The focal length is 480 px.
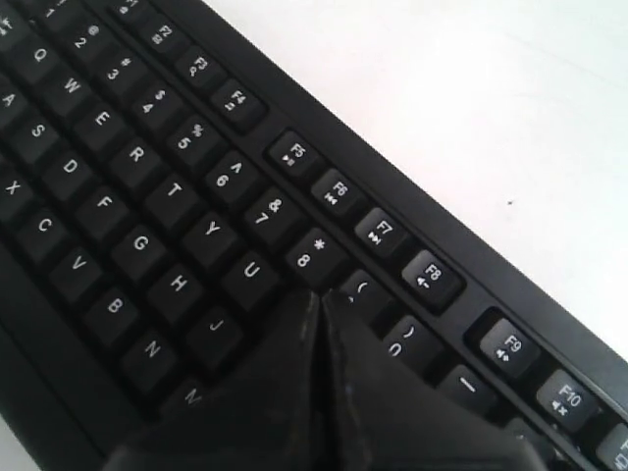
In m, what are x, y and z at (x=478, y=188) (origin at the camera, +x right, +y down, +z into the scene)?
(0.059, -0.010, 0.174)

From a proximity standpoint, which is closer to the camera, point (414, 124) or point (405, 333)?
point (405, 333)

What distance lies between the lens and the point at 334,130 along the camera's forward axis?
0.161 meters

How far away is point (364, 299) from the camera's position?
0.144 m

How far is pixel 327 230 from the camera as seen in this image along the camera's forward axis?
152 millimetres

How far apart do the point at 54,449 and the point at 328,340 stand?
10.8cm

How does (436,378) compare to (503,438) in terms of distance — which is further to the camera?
(436,378)

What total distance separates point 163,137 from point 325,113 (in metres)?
0.056

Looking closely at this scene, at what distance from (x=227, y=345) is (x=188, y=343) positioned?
12 millimetres

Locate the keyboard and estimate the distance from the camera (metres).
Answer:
[137,196], 0.162 metres

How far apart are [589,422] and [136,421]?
0.423 ft

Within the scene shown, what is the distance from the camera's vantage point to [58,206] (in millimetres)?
165

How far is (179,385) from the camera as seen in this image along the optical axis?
5.74 inches

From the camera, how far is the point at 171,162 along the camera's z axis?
0.541ft

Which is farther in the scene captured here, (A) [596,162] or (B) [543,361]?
(A) [596,162]

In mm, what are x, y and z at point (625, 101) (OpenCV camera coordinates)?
(114, -42, 179)

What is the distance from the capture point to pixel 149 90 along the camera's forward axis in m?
0.169

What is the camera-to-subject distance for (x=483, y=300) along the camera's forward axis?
144 millimetres
